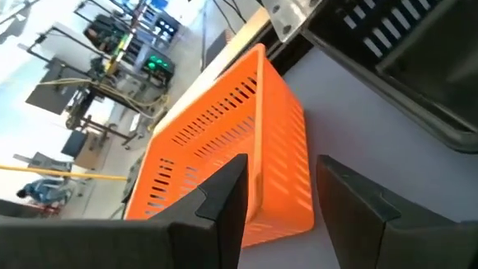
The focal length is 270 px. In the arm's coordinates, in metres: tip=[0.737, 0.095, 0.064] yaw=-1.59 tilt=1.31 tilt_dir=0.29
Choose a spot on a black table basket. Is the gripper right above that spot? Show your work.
Black table basket: at (421, 46)
Where the gripper would land: (351, 208)
Offset right in the picture ≈ 0.068 m
Offset up in the picture ≈ 0.067 m
Picture right, in the arm's axes = (cos(yaw), sin(yaw)) = (cos(-1.59), sin(-1.59)) = (-0.019, -1.000)
Picture up, in the arm's axes = (-sin(yaw), cos(yaw)) = (1.000, -0.019)
Move = offset right × picture right + offset up × picture up = 0.068 × (-0.019, -1.000) + 0.067 × (1.000, -0.019) = (0.066, -0.069) m
Target = tip + move = (0.737, 0.095) + (0.066, -0.069) = (0.803, 0.026) m
Distance to move = √(0.066² + (-0.069)²) = 0.095 m
Lined up (within 0.02 m)? 0.095 ≥ 0.02, so no
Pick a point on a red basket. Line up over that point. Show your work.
Red basket: at (223, 137)
Where the gripper would land: (351, 208)
Offset right in the picture ≈ -0.095 m
Offset up in the picture ≈ 0.104 m
Picture right, in the arm's axes = (cos(yaw), sin(yaw)) = (cos(-1.59), sin(-1.59)) = (-0.019, -1.000)
Picture up, in the arm's axes = (-sin(yaw), cos(yaw)) = (1.000, -0.019)
Move = offset right × picture right + offset up × picture up = -0.095 × (-0.019, -1.000) + 0.104 × (1.000, -0.019) = (0.106, 0.093) m
Target = tip + move = (0.737, 0.095) + (0.106, 0.093) = (0.843, 0.188) m
Distance to move = √(0.106² + 0.093²) = 0.141 m
Lined up to begin with (within 0.02 m)? 0.141 ≥ 0.02, so no
